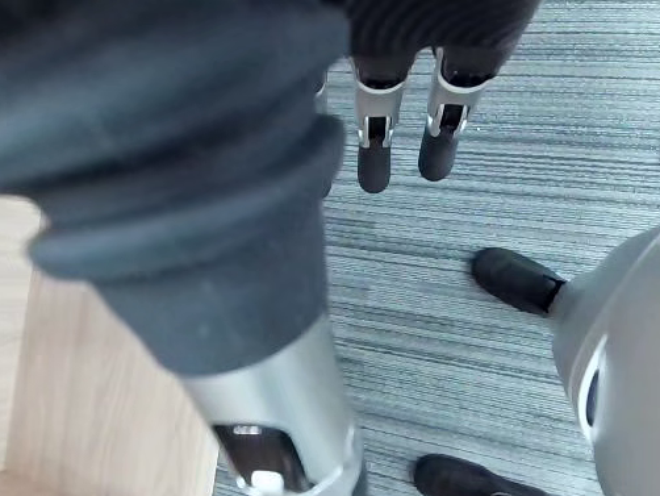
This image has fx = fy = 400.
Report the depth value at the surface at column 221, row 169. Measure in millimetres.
about 37 mm
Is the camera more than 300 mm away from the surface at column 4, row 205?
yes
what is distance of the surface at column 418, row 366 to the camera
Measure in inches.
about 22.7 in
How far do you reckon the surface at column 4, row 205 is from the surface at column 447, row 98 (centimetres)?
about 72.3 cm
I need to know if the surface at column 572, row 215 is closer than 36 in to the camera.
yes
